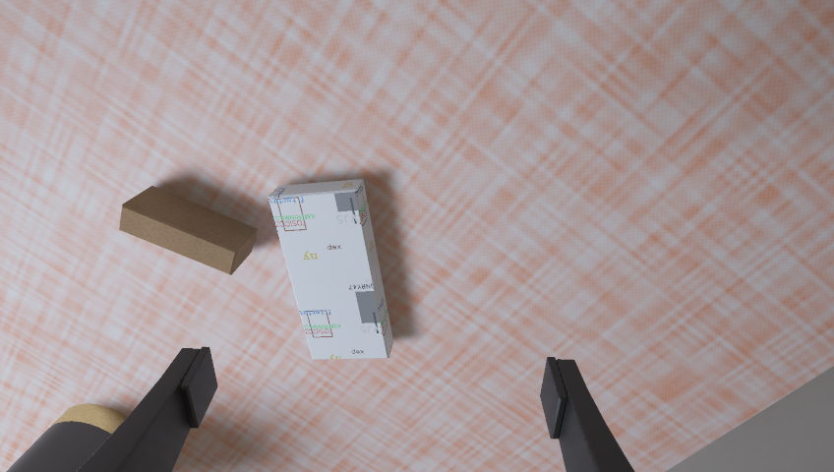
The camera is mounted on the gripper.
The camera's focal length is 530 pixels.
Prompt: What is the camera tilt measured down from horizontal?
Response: 62 deg

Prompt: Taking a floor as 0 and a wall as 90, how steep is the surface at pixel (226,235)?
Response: 90 deg

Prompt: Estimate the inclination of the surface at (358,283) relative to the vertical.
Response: 90 deg

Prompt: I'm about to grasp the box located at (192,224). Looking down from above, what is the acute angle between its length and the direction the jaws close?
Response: 20 deg

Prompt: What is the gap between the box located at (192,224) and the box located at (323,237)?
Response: 0.6 inches

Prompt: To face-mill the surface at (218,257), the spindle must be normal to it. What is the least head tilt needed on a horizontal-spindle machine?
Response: 90 deg

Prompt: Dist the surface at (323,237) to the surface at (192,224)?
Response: 2.4 inches

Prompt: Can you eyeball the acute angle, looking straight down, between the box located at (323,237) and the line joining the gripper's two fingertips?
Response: 81 deg

